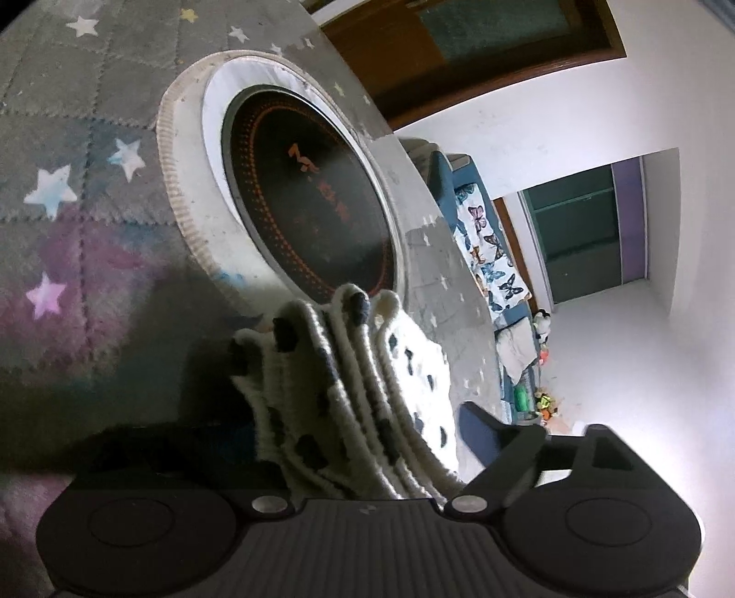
The spot at 77,290 appears at a camera distance of 0.09 m.
The spot at 544,284 appears at a camera distance of 3.28 m.
The spot at 500,289 appears at a camera distance of 2.51 m.
The spot at 648,339 appears at a camera distance of 2.77 m.
The spot at 564,333 appears at a camera distance of 3.43 m.
The spot at 246,273 appears at a camera distance of 0.18 m.
